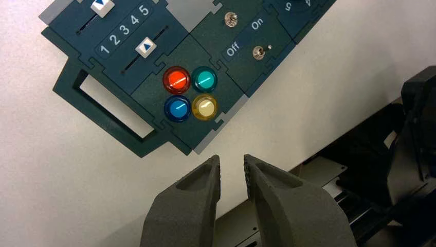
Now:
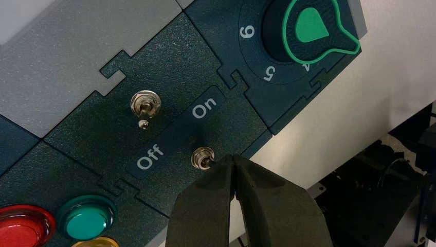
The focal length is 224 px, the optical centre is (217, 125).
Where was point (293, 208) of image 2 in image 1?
on the gripper
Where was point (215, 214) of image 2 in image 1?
on the gripper
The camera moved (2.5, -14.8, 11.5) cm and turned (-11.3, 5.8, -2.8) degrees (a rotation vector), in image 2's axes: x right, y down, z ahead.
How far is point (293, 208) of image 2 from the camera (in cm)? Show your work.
Match in image 1: it moves with the camera, so can't triangulate
Estimated depth ≈ 7.4 cm
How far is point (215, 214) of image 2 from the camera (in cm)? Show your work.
Match in image 1: it moves with the camera, so can't triangulate
Estimated depth ≈ 7.2 cm
